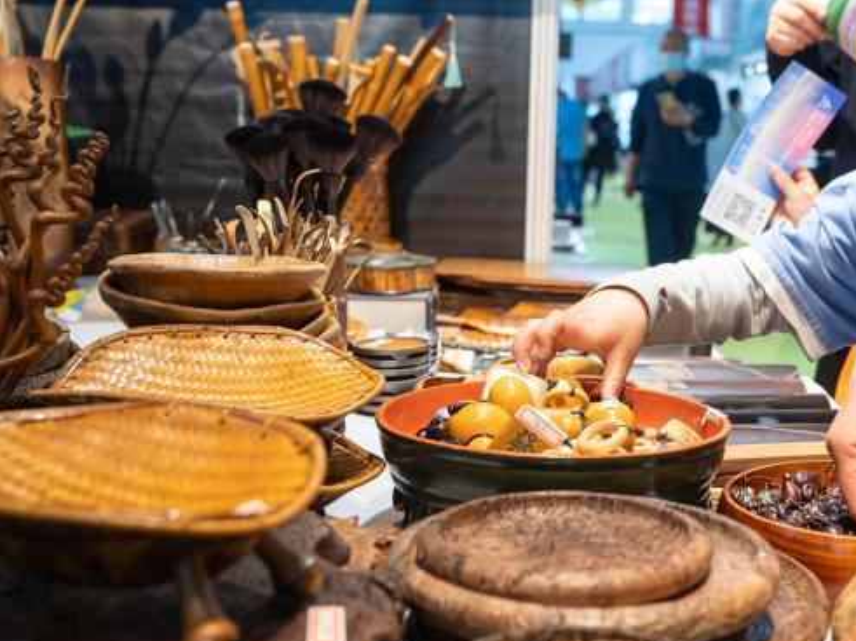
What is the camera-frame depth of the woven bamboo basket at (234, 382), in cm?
117.8
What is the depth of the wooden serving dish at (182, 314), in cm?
133.9
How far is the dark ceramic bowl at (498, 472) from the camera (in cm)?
107.1
